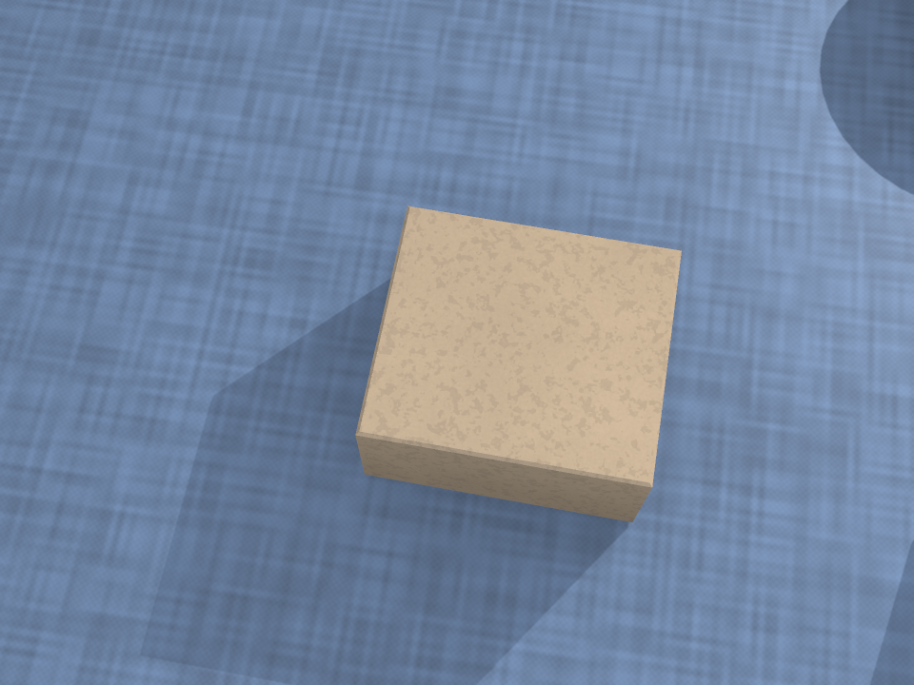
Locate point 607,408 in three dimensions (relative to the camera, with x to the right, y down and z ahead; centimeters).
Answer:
(3.5, 1.5, 27.9)

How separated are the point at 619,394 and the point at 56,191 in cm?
17.2

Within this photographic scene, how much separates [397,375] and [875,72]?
0.181 metres

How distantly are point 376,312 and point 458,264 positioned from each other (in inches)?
1.59

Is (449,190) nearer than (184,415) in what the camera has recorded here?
No

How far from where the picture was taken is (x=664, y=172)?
1.124 ft

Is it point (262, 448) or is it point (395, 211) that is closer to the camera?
point (262, 448)

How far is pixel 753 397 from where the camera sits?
31.6 centimetres

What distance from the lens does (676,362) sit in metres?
0.320

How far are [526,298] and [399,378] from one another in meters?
0.037

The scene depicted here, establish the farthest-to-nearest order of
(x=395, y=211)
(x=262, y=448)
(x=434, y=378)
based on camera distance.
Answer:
(x=395, y=211) → (x=262, y=448) → (x=434, y=378)

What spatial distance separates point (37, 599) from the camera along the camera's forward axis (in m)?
0.295

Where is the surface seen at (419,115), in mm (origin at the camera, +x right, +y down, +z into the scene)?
(-11, -67, 350)

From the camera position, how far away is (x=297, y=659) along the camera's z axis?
289 mm

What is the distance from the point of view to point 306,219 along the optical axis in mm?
336

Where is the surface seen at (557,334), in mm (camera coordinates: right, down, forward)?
(24, -2, 286)

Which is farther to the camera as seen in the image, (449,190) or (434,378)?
(449,190)

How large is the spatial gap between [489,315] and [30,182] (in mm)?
145

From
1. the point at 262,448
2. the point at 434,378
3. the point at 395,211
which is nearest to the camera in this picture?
the point at 434,378

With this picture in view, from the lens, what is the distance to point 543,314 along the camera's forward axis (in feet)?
0.945

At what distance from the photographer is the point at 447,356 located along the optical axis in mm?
284

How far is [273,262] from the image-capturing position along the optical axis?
33.1 cm
